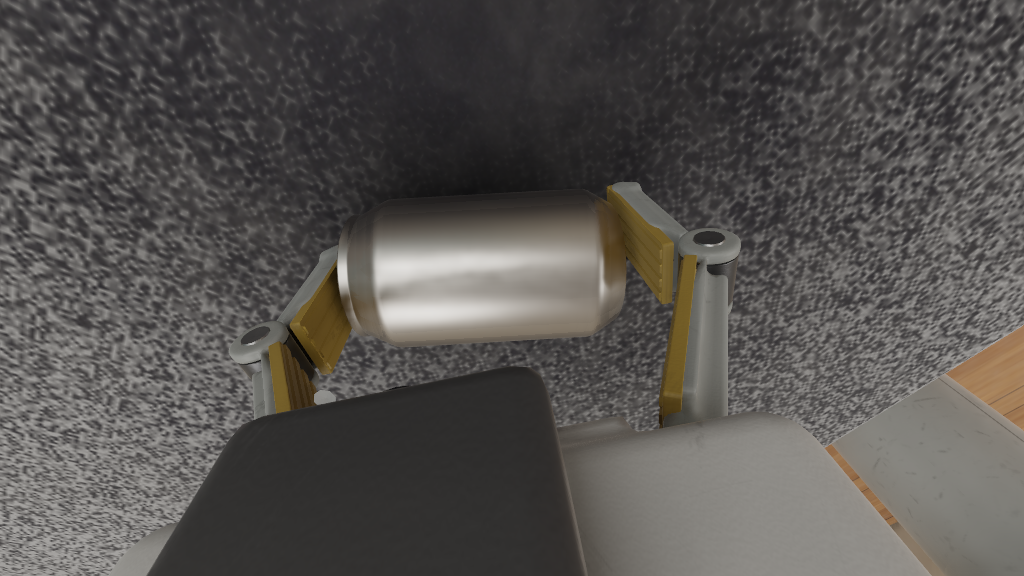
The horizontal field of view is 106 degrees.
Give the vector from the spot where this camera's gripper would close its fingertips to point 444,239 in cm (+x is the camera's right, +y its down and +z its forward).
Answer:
(-1.3, -0.1, -2.6)

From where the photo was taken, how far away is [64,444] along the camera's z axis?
26.9 centimetres

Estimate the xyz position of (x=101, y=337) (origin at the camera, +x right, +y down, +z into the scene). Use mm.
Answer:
(-235, 28, 224)

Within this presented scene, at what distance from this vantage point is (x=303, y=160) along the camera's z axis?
0.180 m

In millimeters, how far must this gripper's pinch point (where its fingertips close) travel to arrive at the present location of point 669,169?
103

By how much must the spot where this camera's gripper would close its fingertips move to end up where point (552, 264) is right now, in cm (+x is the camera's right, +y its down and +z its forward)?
(2.7, 0.9, -2.7)

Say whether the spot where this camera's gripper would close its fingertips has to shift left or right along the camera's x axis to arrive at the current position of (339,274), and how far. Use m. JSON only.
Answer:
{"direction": "left", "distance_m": 0.053}

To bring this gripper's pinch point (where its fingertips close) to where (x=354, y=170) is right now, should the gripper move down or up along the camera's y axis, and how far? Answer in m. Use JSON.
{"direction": "up", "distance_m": 0.038}

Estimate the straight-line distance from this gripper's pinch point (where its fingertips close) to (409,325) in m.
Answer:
0.046

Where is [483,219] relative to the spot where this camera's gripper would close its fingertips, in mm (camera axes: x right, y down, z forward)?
(2, -9, -22)

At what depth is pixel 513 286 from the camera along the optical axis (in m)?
0.145

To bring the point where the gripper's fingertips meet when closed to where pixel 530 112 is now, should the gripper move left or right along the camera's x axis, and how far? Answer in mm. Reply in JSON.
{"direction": "right", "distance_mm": 21}

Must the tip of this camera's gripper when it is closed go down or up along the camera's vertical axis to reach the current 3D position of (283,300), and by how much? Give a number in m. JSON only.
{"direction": "down", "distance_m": 0.025}

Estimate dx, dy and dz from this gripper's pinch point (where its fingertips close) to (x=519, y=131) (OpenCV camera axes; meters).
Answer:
(0.016, -0.055, 0.009)

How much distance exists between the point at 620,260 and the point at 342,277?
107 millimetres

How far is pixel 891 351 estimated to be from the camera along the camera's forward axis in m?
0.282

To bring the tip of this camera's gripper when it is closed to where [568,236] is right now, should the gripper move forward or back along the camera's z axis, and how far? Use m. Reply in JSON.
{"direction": "back", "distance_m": 0.026}

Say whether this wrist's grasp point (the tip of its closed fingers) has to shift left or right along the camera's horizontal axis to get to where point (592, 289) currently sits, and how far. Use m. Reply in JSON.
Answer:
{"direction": "right", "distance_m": 0.043}

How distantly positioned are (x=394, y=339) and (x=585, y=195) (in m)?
0.097

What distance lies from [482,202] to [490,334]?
0.053m
